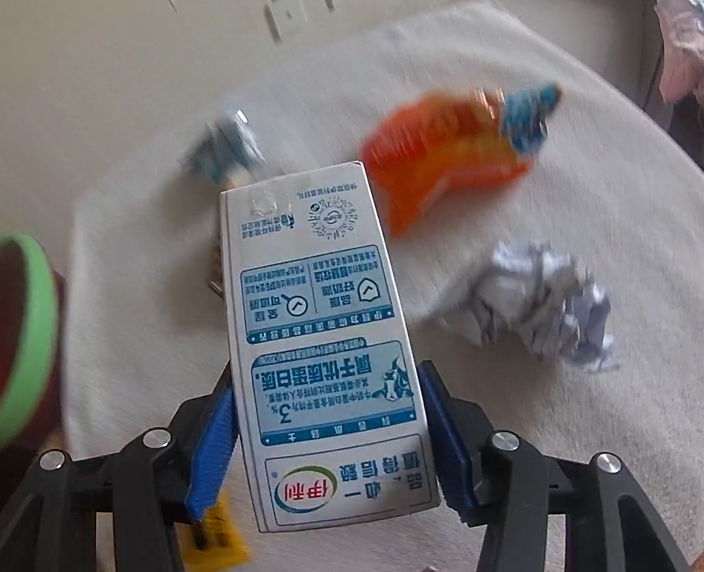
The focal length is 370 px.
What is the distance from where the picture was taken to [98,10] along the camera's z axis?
0.34 m

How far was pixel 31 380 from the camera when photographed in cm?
21.6

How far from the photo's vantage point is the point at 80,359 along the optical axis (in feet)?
0.77

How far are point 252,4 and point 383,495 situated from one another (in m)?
0.77

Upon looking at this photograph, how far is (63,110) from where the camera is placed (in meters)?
0.39

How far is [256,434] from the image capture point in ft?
0.30

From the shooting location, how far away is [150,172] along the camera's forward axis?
30.5 cm

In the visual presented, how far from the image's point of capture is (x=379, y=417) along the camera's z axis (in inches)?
3.68

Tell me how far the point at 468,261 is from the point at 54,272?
0.36 meters

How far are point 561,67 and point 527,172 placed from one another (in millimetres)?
157

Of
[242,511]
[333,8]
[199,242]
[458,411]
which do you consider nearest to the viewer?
[458,411]

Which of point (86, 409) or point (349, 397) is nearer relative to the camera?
point (349, 397)

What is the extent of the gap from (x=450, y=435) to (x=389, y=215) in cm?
16.7

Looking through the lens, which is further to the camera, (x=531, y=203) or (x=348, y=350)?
(x=531, y=203)

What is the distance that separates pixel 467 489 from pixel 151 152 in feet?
1.26

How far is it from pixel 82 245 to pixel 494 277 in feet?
1.14

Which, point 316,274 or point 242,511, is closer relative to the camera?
point 316,274

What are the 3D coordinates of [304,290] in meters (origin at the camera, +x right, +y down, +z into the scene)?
(-0.014, 0.001, 0.104)

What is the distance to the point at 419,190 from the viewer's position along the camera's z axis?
8.50 inches

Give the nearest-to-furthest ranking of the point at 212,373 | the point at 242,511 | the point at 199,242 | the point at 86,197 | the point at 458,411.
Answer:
the point at 458,411, the point at 242,511, the point at 212,373, the point at 199,242, the point at 86,197

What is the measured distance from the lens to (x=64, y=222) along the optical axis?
488 millimetres

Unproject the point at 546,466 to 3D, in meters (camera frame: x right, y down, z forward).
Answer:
(0.044, 0.040, 0.068)

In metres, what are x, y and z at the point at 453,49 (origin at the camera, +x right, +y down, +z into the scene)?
(0.103, -0.230, 0.301)
